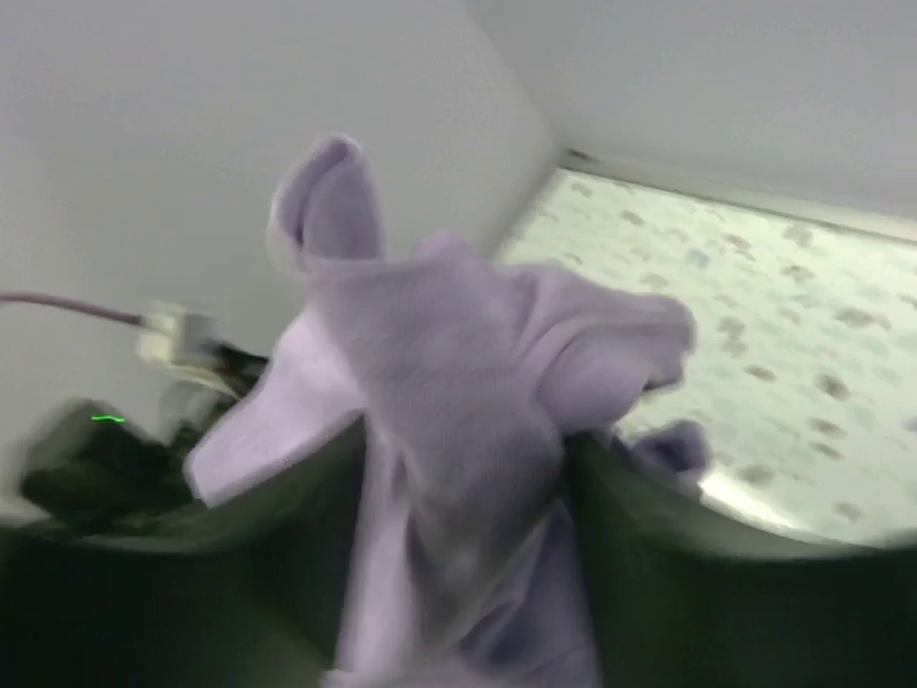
My fingers vs the cloth at [473, 361]: how far apart, left to right? In millimetres, please. Roughly is fine. Digits only. Count right as positive.
2

